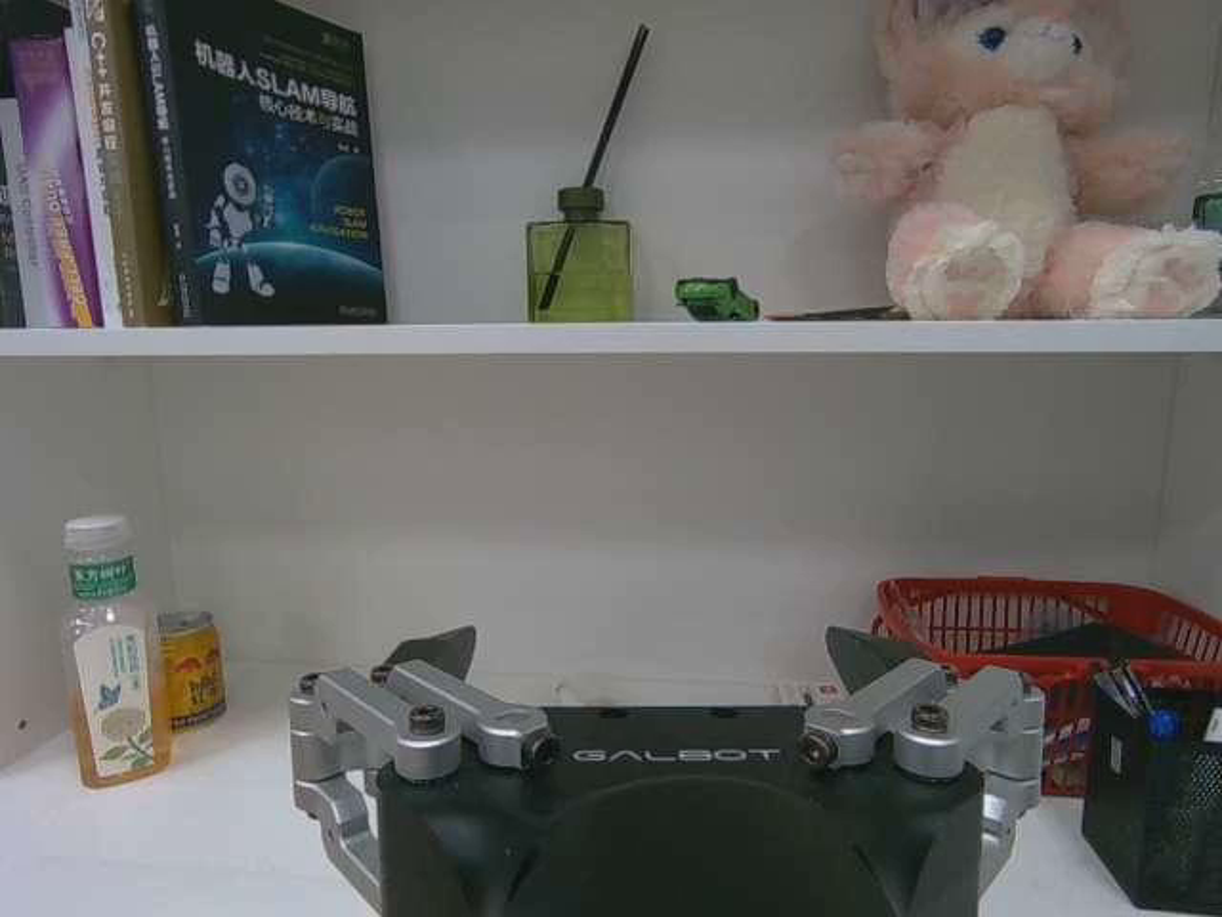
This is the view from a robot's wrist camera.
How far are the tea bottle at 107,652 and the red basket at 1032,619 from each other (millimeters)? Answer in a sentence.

Going straight from the tea bottle at 107,652 to the red basket at 1032,619 covers 768 mm.

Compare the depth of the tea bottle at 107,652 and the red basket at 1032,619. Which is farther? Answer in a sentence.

Between the tea bottle at 107,652 and the red basket at 1032,619, the one lying at greater depth is the red basket.

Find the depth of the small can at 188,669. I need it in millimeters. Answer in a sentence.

The range from the camera to the small can at 188,669 is 642 mm.

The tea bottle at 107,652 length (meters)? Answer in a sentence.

The true length of the tea bottle at 107,652, not its pixel size, is 0.207 m.

